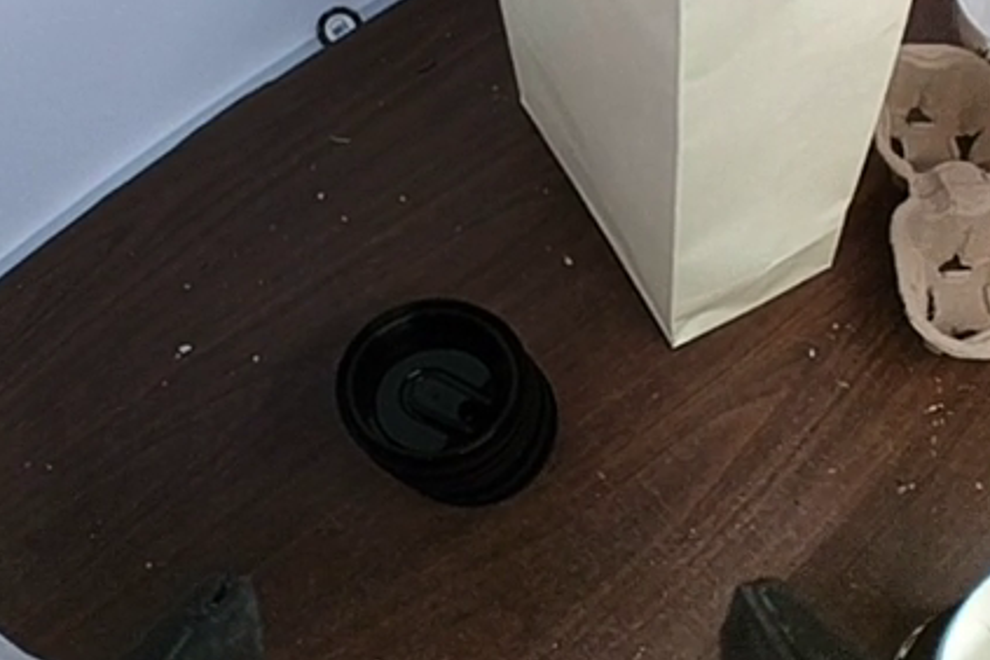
Question: Which way should the gripper drift, left or right, to bump into the bag at pixel (663, 52)?
Answer: Right

Question: With columns numbered from the right edge, is the column shift that would bring the bag at pixel (663, 52) to the centre positive or negative?
Answer: Positive

